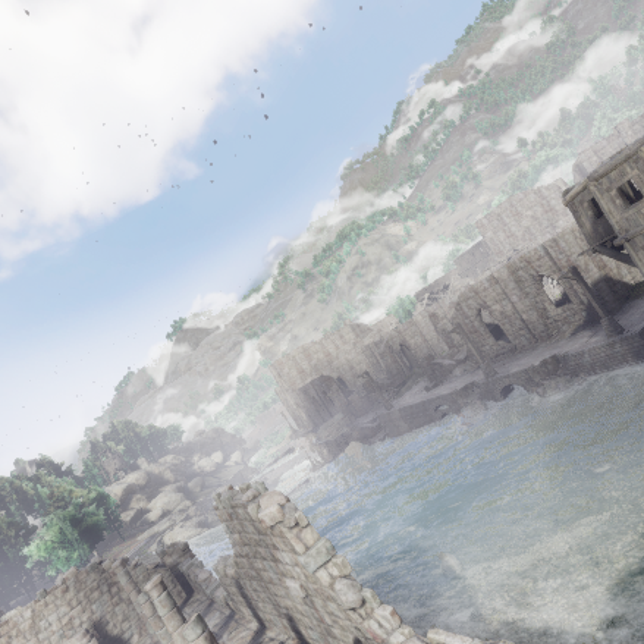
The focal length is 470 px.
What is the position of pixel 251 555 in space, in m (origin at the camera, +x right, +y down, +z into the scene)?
(-2.07, 6.85, 13.43)

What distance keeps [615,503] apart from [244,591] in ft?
44.8

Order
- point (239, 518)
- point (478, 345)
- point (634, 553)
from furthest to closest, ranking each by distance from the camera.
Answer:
1. point (478, 345)
2. point (634, 553)
3. point (239, 518)

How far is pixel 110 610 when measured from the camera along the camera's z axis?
2241cm

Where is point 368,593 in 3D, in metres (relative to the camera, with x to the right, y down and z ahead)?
(1.00, 5.85, 9.90)

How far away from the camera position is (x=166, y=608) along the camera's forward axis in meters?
12.7

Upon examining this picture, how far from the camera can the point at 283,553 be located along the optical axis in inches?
445

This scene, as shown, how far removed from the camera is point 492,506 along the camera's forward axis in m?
22.2

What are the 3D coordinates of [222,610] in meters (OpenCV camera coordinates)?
(-4.32, 12.51, 19.70)

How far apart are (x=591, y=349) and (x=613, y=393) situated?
380 cm

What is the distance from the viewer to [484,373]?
36229mm

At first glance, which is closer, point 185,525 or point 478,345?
point 478,345

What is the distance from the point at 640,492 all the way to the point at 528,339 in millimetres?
22788

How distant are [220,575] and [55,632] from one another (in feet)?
35.9

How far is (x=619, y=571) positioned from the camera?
13872 millimetres

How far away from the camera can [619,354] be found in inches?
1072

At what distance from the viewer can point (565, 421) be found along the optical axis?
85.0ft

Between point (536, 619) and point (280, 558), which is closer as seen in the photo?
point (280, 558)

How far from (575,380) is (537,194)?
3161 centimetres

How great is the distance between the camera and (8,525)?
66051 millimetres

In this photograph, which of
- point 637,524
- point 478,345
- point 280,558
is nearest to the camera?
point 280,558

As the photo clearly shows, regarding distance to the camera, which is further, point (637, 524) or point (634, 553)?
point (637, 524)

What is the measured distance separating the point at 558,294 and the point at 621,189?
101 feet
